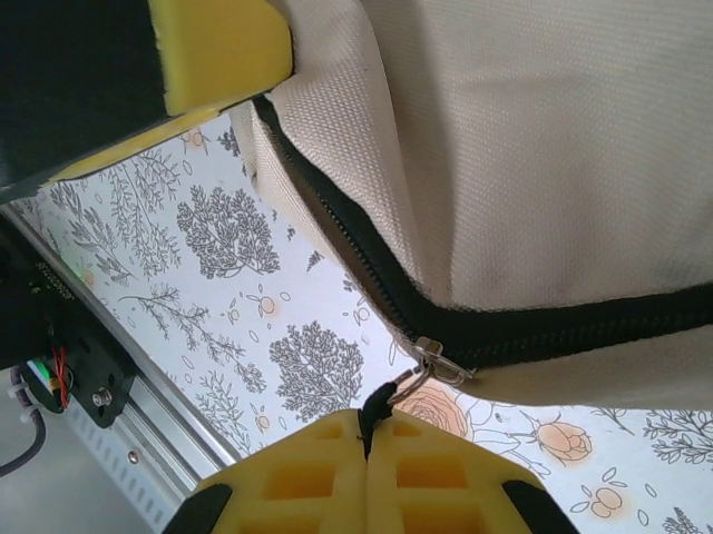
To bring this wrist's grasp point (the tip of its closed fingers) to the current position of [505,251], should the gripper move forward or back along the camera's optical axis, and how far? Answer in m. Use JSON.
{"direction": "forward", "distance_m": 0.052}

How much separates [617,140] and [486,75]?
46 mm

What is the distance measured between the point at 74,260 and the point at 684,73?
1.176ft

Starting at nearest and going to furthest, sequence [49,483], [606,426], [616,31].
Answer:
[616,31], [606,426], [49,483]

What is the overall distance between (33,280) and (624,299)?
37.5 centimetres

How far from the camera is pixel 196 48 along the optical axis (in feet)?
0.283

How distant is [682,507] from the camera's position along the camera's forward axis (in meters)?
0.153

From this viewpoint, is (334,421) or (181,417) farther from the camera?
(181,417)

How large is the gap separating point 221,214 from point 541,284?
16.5cm

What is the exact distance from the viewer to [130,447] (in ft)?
1.065

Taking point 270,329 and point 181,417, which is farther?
point 181,417

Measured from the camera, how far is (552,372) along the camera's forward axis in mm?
140

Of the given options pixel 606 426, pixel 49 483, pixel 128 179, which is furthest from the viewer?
pixel 49 483

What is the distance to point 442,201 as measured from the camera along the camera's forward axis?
0.496ft

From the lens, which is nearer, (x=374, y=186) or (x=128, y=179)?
(x=374, y=186)

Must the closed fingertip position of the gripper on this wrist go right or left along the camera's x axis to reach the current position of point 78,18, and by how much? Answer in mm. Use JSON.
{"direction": "left", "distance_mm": 51}

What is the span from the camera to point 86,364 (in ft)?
1.029

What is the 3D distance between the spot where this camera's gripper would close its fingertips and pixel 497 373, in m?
0.067

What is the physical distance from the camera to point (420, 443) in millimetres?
74

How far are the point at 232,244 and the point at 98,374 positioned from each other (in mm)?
166

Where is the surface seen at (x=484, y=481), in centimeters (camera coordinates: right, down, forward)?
(1.8, 3.1, 6.2)

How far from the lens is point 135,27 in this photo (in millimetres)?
80

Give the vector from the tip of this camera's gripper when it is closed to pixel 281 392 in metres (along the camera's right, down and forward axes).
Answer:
(-0.044, 0.033, 0.144)

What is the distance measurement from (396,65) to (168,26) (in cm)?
9.0

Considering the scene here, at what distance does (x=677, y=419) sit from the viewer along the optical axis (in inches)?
5.84

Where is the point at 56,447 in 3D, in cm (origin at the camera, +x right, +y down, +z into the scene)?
(-27.7, 16.5, 39.2)

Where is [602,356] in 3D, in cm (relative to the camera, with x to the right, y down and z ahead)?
(7.7, 2.9, 13.7)
